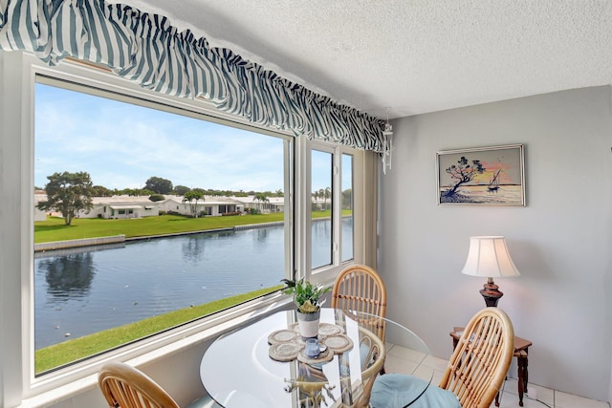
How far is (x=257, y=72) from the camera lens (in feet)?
6.22

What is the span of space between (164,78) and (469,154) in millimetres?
2584

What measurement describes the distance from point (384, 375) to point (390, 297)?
155cm

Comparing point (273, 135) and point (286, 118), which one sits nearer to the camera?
point (286, 118)

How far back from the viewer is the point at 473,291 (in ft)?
9.17

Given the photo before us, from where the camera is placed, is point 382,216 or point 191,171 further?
point 382,216

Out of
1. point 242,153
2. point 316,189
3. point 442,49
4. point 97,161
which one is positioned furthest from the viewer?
point 316,189

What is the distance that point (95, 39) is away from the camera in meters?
1.16

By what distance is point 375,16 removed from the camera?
144 centimetres

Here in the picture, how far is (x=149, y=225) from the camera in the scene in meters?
1.69

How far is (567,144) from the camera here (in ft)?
7.87

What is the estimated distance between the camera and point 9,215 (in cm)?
116

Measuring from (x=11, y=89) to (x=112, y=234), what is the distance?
2.35ft

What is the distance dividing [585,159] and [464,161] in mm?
841

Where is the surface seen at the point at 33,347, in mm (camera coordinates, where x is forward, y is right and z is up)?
(1266, -1138, -600)

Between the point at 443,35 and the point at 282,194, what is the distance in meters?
1.56

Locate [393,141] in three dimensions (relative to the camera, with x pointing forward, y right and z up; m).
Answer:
(3.25, 0.94, 0.67)

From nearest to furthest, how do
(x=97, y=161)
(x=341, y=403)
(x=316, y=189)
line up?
(x=341, y=403) → (x=97, y=161) → (x=316, y=189)

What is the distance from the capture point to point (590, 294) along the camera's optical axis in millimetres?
2314

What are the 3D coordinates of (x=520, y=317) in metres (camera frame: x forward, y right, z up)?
(2.57, 1.83, -0.97)

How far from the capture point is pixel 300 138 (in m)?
2.59

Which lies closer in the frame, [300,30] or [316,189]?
[300,30]

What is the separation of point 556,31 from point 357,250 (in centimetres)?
230
